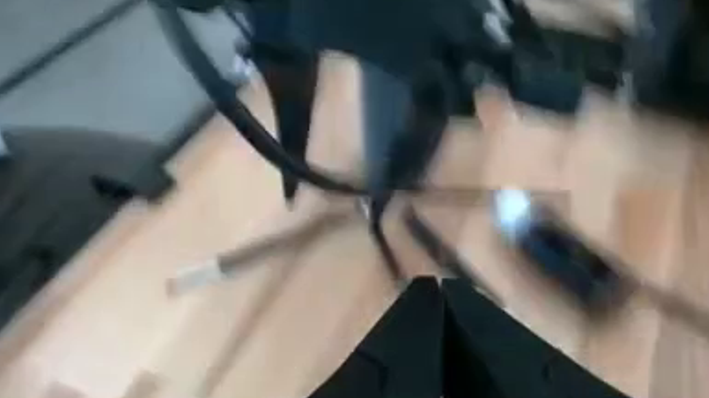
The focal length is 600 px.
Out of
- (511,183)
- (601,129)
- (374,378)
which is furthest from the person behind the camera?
(601,129)

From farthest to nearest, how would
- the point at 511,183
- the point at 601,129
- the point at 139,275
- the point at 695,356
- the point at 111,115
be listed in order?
the point at 111,115 → the point at 601,129 → the point at 511,183 → the point at 139,275 → the point at 695,356

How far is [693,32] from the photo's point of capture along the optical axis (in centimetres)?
46.6

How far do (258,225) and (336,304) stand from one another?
90mm

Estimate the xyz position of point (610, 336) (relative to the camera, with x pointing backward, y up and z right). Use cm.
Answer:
(-35.8, -8.4, 15.6)

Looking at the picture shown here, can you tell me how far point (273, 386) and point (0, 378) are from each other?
0.523 feet

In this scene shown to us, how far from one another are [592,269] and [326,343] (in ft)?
0.550

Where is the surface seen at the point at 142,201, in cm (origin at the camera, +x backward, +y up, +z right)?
(-45.4, -0.2, -15.8)

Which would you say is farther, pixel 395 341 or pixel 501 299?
pixel 501 299

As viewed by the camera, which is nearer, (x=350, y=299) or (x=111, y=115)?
(x=350, y=299)

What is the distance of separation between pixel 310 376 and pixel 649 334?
207 mm

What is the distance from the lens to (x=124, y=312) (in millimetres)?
385

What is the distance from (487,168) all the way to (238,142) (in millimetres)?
203

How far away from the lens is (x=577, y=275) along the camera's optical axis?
0.362 meters

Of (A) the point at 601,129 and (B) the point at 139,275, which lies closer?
(B) the point at 139,275

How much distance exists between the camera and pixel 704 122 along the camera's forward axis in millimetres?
494

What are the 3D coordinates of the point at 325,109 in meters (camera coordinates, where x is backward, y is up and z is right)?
(-0.524, 0.078, -0.025)

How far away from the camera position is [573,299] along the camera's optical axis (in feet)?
1.231

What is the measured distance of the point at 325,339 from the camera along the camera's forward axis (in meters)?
0.365

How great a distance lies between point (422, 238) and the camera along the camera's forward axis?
1.373 ft

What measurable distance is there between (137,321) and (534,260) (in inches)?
10.12

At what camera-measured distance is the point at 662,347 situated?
35.1 cm

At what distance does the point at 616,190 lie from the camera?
443 millimetres
